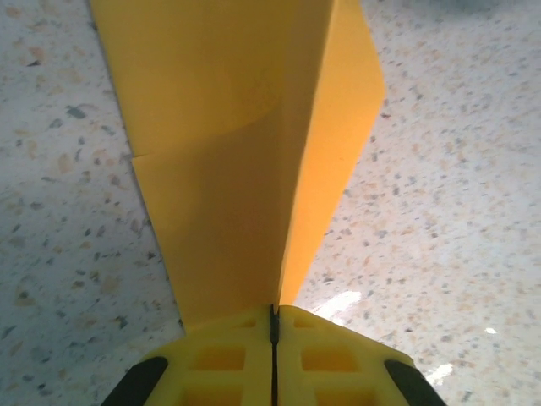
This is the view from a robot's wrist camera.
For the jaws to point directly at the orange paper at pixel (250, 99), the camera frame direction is up.
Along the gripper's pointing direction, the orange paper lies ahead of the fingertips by 4.8 cm.
